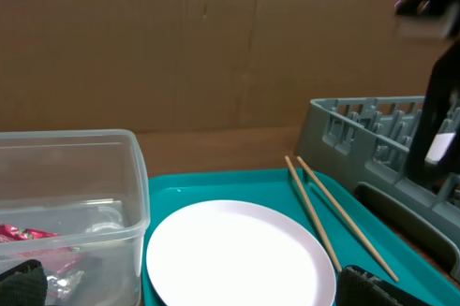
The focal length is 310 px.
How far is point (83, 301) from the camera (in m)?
0.227
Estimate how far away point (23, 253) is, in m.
0.191
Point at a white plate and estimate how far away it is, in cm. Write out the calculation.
Position in the image: (243, 276)
Edges: (147, 268), (332, 268)
Size in pixels = 332 − 147 = 185 px
Actual size ≈ 18.6 cm
Distance = focal length × actual size ÷ size in pixels = 310 × 18.6 ÷ 185 = 31.2 cm
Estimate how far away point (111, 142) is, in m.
0.351
